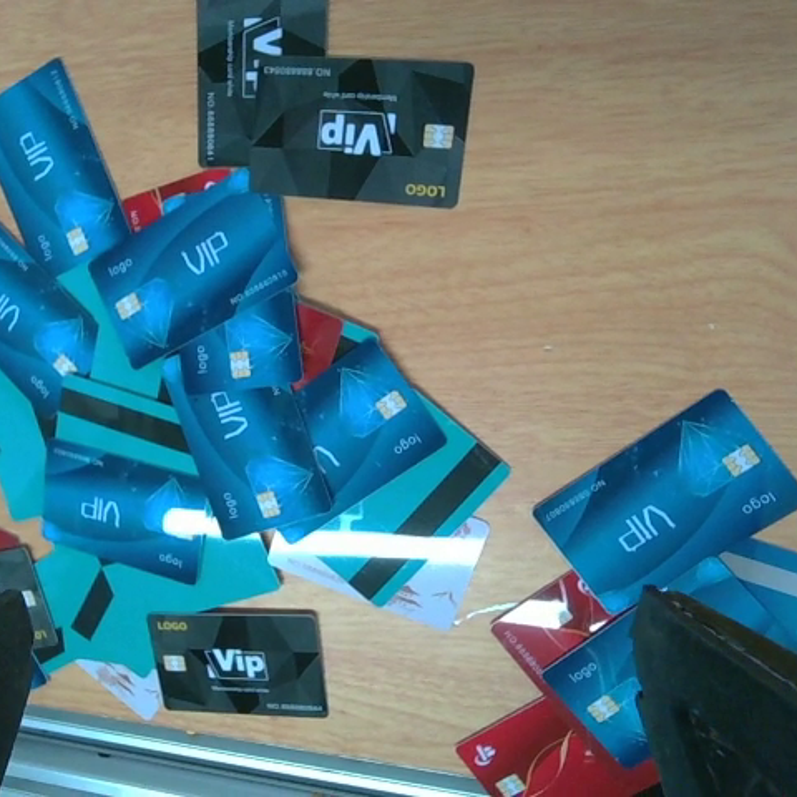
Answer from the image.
To bring the blue chip card near (698, 485) horizontally closer to the black VIP card near (228, 663), is moving it rightward in the image the wrong way?
yes
To approach the blue chip card near (698, 485) from the side away from the black VIP card near (228, 663), do I come in from the right or left, in the camera view?
right
